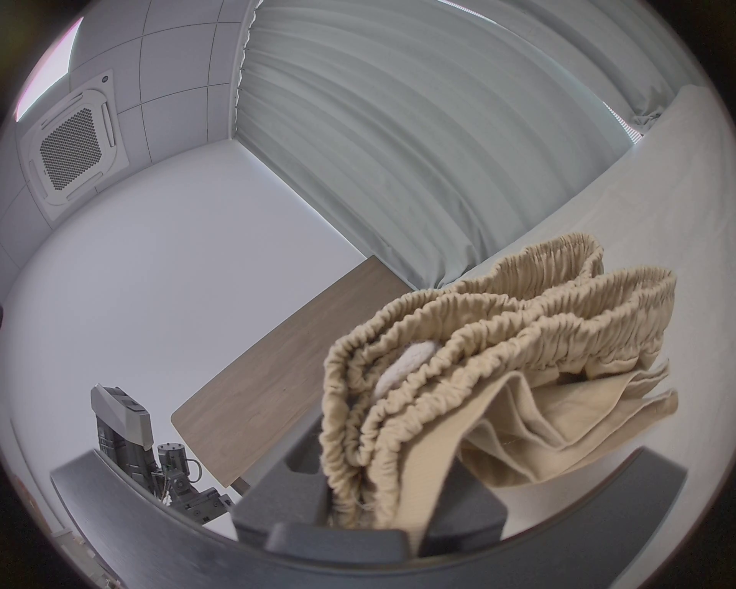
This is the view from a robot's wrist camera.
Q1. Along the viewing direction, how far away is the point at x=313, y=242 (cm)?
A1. roughly 131.4 cm

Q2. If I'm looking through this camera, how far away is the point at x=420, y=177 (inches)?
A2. roughly 35.7 in

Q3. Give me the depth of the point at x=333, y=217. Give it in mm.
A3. roughly 1362 mm

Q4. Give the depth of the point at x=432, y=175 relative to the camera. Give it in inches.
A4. roughly 34.9 in

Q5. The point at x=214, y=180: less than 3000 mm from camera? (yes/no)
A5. yes

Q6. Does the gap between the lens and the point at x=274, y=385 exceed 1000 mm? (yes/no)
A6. no

